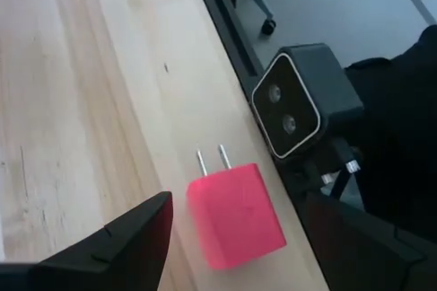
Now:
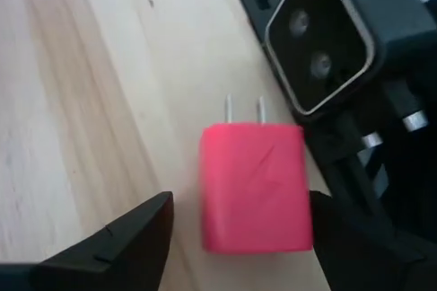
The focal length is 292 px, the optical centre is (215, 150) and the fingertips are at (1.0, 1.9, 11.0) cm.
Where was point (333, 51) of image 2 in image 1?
[297, 115]
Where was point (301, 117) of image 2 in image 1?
[277, 159]
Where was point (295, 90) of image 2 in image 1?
[271, 139]
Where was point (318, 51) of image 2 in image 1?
[287, 114]
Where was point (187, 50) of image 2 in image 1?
[192, 105]
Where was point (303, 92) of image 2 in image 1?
[277, 141]
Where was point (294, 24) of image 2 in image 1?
[272, 93]
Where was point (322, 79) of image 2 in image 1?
[291, 133]
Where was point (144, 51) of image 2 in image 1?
[160, 106]
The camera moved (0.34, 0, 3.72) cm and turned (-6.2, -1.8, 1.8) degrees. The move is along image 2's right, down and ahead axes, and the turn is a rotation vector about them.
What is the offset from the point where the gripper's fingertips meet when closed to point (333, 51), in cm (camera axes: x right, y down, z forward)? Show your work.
Same point in image 1: (297, 115)
Lens distortion: small
Without the rotation = (297, 115) rotated by (6.2, 1.8, -1.8) degrees = (307, 79)
Parallax in y = 79 − 51 = 28 px
Pixels from centre = 79 − 150 = -71 px
Depth = (focal length × move down − pixels from centre × move ahead) / parallax = (292 × 0 − (-71) × 3.72) / 28 = (0 − (-264.12)) / 28 = 264.12 / 28 = 9.4 cm
Right of the camera = (x − centre x) × depth / focal length = (333 − 215) × 9.4 / 292 = 3.8 cm
Down from the camera = (y − centre y) × depth / focal length = (51 − 150) × 9.4 / 292 = -3.2 cm
From the fingertips = (right, down, depth) − fingertips = (3.8, -3.2, 9.4) − (1.0, 1.9, 11.0) = (2.8, -5.1, -1.6) cm
Between the fingers? no
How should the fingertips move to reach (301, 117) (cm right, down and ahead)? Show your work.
Same point in image 1: (277, 159)
Lens distortion: small
Without the rotation = (277, 159) rotated by (6.2, 1.8, -1.8) degrees = (287, 125)
Parallax in x = 287 − 301 = -14 px
Pixels from centre = 287 − 215 = 72 px
Depth = (focal length × move right − pixels from centre × move ahead) / parallax = (292 × 0.34 − 72 × 3.72) / (-14) = (99.28 − 267.84) / (-14) = -168.56 / (-14) = 12.0 cm
Right of the camera = (x − centre x) × depth / focal length = (301 − 215) × 12.0 / 292 = 3.5 cm
Down from the camera = (y − centre y) × depth / focal length = (117 − 150) × 12.0 / 292 = -1.4 cm
From the fingertips = (right, down, depth) − fingertips = (3.5, -1.4, 12.0) − (1.0, 1.9, 11.0) = (2.5, -3.3, 1.0) cm
Between the fingers? no
